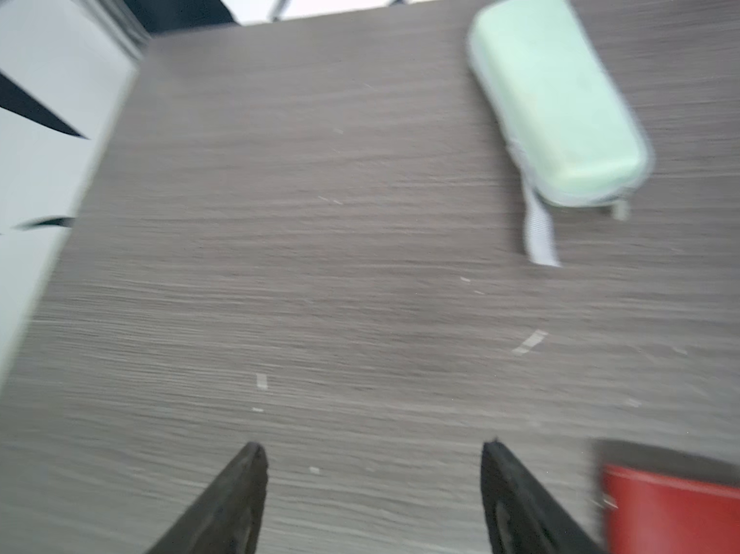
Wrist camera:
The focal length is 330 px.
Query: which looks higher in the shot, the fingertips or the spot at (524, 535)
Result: the fingertips
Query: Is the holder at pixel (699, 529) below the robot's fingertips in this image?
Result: yes
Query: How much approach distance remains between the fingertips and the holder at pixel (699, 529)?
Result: 27 mm
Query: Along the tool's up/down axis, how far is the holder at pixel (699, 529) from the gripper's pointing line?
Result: 82 mm down
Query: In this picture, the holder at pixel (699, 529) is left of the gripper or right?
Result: right
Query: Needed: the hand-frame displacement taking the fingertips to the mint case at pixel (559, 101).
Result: 129 mm to the right; 92 mm up; 179 mm forward
